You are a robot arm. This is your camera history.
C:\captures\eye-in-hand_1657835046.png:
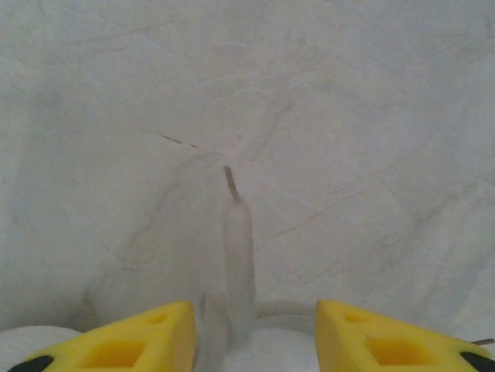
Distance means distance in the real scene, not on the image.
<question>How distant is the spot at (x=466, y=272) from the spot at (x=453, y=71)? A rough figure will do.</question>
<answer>approx. 0.13 metres</answer>
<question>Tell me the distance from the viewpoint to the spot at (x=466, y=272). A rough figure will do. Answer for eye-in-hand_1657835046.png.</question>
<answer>approx. 0.22 metres</answer>
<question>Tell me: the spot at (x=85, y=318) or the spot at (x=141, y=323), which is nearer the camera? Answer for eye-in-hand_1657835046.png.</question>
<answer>the spot at (x=141, y=323)</answer>
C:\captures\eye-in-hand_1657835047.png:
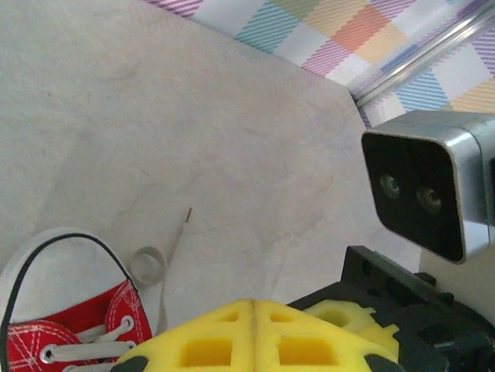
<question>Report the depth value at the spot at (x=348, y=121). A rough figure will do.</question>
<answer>approx. 0.74 metres</answer>
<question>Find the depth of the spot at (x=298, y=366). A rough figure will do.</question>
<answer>approx. 0.06 metres</answer>
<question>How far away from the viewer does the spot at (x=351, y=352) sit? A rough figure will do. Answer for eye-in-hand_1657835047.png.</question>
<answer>approx. 0.06 metres</answer>
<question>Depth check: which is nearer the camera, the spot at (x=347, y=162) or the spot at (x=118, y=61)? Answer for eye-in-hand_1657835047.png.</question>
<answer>the spot at (x=118, y=61)</answer>
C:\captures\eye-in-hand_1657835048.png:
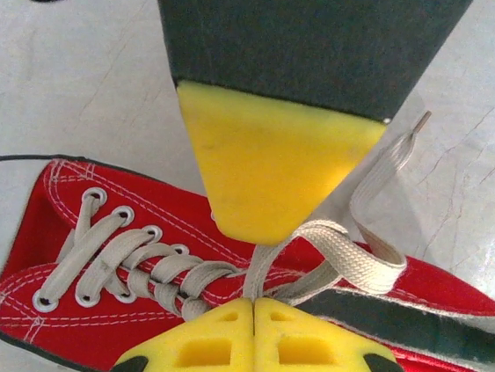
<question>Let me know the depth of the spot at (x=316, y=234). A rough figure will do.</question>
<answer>approx. 0.10 metres</answer>
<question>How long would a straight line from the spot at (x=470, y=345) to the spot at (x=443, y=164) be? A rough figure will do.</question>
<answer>approx. 0.11 metres</answer>
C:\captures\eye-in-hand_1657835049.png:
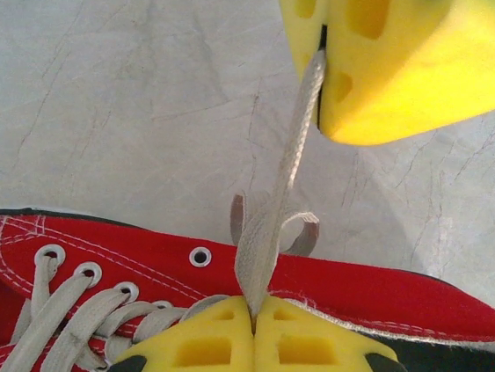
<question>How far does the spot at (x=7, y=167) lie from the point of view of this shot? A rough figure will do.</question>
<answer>approx. 0.18 metres</answer>
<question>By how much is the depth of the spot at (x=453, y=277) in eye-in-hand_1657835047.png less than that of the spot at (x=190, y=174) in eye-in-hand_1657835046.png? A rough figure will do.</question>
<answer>0.05 metres</answer>
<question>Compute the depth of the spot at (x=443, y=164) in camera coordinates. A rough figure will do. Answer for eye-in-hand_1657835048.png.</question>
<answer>approx. 0.19 metres</answer>
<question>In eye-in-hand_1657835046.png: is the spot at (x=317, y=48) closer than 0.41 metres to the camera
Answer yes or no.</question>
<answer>yes</answer>
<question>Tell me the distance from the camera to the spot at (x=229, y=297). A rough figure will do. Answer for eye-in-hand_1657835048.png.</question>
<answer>approx. 0.11 metres</answer>
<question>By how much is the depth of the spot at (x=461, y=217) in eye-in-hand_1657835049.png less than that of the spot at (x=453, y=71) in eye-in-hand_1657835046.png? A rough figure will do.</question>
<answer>0.05 metres</answer>
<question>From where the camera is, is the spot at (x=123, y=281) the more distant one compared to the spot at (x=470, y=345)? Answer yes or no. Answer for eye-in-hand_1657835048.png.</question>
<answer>yes</answer>
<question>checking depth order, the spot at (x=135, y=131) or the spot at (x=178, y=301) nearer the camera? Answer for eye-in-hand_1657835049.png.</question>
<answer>the spot at (x=178, y=301)</answer>
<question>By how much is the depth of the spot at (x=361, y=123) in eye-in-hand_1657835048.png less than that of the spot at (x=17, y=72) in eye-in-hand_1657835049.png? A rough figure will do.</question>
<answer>0.14 metres</answer>
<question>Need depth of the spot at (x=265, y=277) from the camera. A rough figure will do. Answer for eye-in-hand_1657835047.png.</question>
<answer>approx. 0.37 metres</answer>
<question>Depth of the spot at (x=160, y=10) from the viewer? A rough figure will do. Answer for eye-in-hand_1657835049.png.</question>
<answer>approx. 0.21 metres</answer>
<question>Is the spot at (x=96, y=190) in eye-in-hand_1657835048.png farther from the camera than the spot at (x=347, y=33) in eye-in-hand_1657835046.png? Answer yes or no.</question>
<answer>no</answer>
